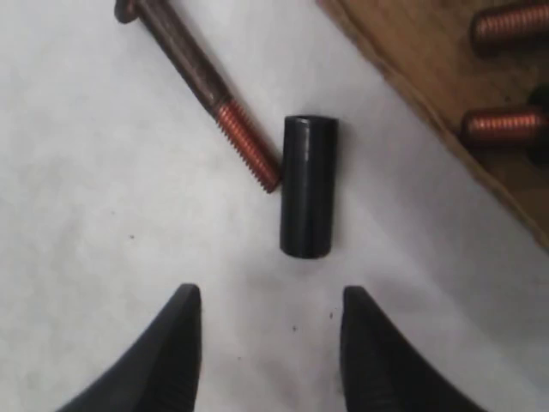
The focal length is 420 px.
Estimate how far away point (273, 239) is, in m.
0.148
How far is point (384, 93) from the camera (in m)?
0.129
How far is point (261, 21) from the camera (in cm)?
13.1
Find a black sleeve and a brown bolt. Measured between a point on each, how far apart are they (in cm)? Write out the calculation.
Black sleeve: pixel (309, 184), depth ≈ 12.5 cm
Brown bolt: pixel (202, 86), depth ≈ 13.2 cm
Gap across the image ≈ 4.5 cm
Depth gap = 13.2 - 12.5 = 0.7 cm
Distance = √(gap across the image² + depth gap²) = √(4.5² + 0.7²) = 4.6 cm
